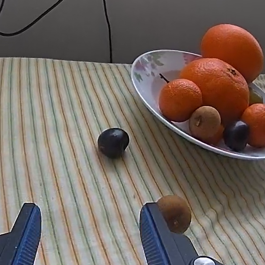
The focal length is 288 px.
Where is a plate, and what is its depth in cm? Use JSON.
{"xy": [145, 69], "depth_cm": 28.8}
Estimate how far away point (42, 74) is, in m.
0.293
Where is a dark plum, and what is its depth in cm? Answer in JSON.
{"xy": [112, 143], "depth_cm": 21.7}
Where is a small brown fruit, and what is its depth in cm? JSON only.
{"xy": [174, 214], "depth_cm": 17.1}
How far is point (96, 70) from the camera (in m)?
0.321
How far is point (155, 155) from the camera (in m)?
0.236
